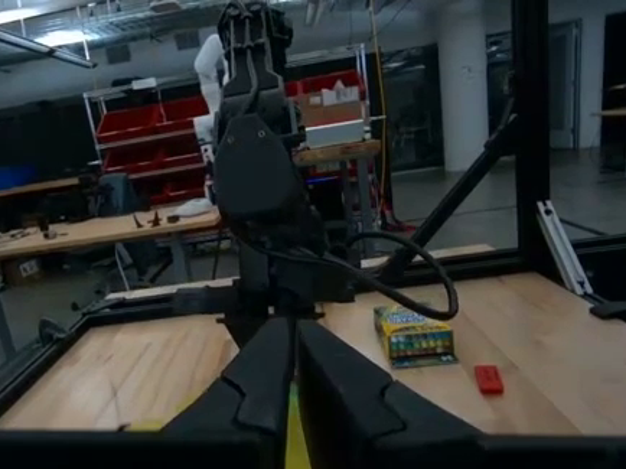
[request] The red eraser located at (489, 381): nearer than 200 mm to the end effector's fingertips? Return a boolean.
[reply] false
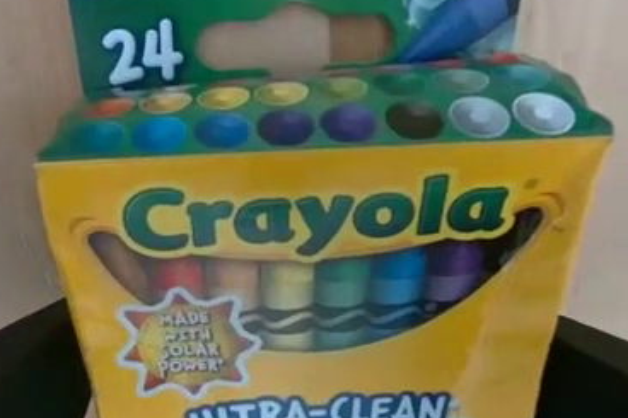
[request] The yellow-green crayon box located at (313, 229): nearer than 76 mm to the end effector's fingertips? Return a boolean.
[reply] true
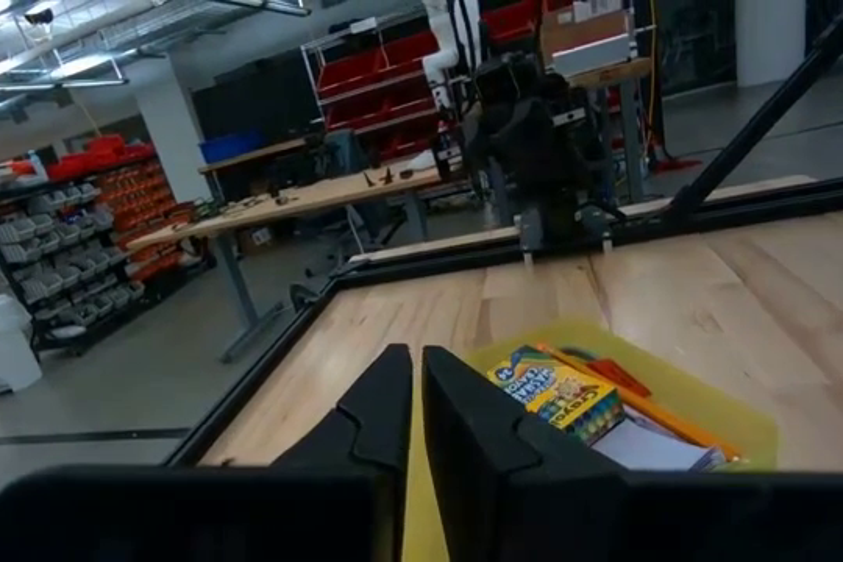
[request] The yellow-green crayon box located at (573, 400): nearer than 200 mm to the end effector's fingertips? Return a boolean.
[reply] false
